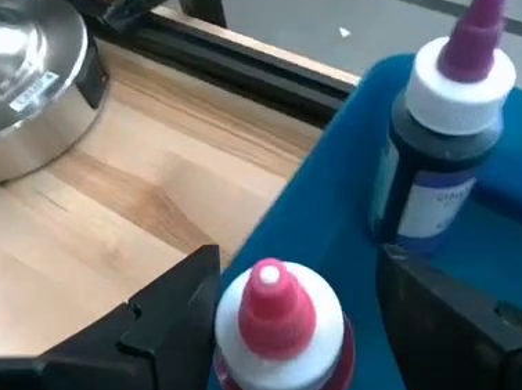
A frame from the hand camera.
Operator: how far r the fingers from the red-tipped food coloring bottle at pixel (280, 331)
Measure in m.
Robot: 0.028 meters
